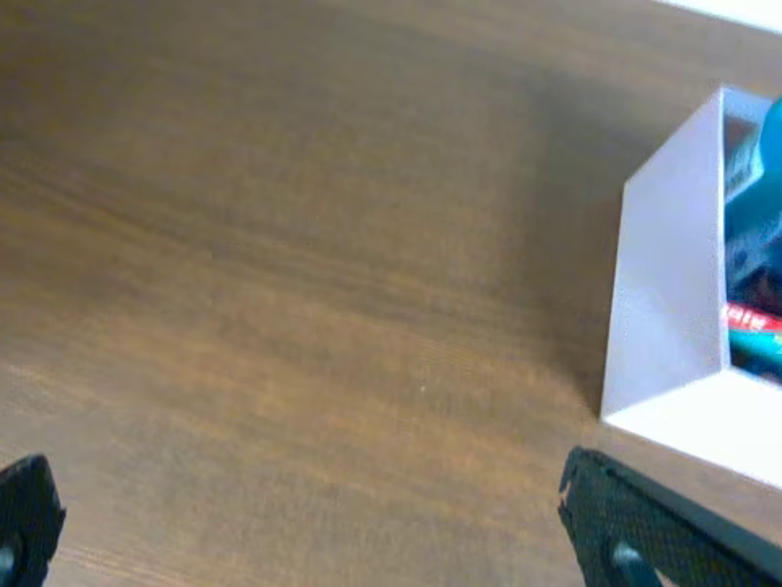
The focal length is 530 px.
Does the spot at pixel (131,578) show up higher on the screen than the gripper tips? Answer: No.
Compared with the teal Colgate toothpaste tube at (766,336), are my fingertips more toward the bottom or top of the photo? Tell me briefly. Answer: The fingertips are closer to the bottom edge than the teal Colgate toothpaste tube at (766,336).
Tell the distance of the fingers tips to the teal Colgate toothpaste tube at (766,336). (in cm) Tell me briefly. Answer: 34.5 cm in a straight line.
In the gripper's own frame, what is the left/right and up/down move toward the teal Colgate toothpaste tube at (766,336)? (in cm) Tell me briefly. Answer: Go 26.8 cm right and 8.8 cm down.
